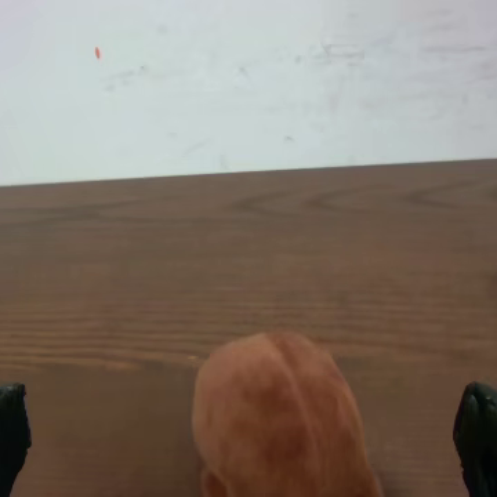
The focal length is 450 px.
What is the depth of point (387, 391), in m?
0.30
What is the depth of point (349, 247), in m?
0.44
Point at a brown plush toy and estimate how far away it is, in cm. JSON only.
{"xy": [276, 418], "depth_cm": 19.5}
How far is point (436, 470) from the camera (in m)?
0.25
